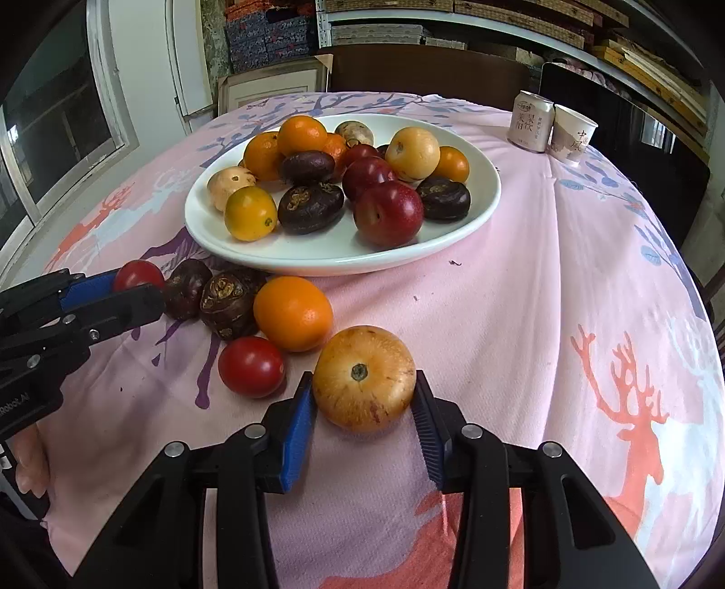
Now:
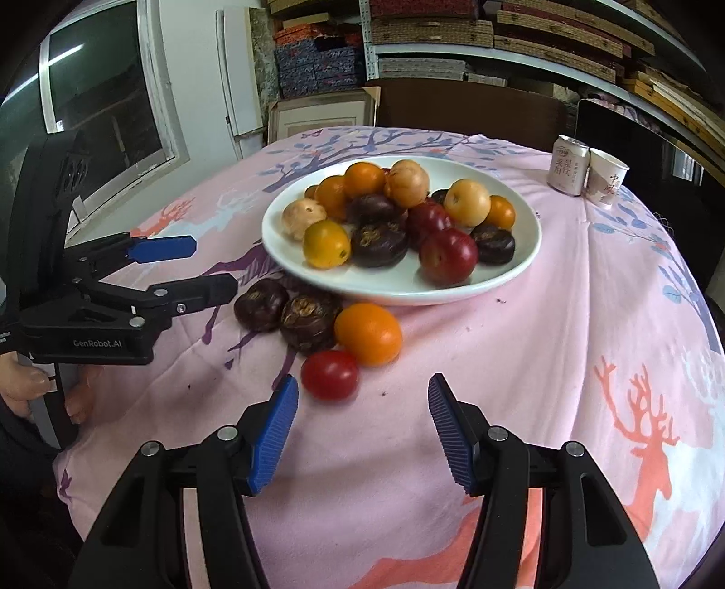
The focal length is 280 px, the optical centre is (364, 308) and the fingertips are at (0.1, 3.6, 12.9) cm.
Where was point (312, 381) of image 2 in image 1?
[230, 375]
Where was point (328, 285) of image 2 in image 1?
[249, 260]
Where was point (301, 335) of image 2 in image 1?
[219, 320]
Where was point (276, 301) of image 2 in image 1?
[196, 283]
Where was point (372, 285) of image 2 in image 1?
[300, 255]
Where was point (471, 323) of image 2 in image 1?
[419, 291]
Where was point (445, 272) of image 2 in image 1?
[385, 232]
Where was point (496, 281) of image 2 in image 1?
[447, 238]
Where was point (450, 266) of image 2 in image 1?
[390, 224]
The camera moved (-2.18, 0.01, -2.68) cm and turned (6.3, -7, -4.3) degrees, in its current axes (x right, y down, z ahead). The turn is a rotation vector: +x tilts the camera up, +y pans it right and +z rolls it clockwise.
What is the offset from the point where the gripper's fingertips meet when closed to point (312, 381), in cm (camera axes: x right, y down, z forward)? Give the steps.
Same point in image 1: (230, 375)
Lens distortion: too large to triangulate
Depth ≈ 14.1 cm
Right of the camera = (x - centre x) * depth / focal length = (312 - 364) * 14.1 / 280 = -2.6 cm
Down from the camera = (y - centre y) * depth / focal length = (381 - 308) * 14.1 / 280 = 3.7 cm
Offset = (right, down, depth) - fingertips = (-2.6, 3.7, 14.1) - (0.1, 3.6, 12.9) = (-2.7, 0.1, 1.2) cm
Would the fingertips close on that exact spot? maybe
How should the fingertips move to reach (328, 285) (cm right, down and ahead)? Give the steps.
Same point in image 1: (249, 260)
Lens distortion: too large to triangulate
Depth ≈ 16.7 cm
Right of the camera = (x - centre x) * depth / focal length = (328 - 364) * 16.7 / 280 = -2.1 cm
Down from the camera = (y - centre y) * depth / focal length = (285 - 308) * 16.7 / 280 = -1.4 cm
Offset = (right, down, depth) - fingertips = (-2.1, -1.4, 16.7) - (0.1, 3.6, 12.9) = (-2.2, -5.0, 3.8) cm
Would the fingertips close on that exact spot? no
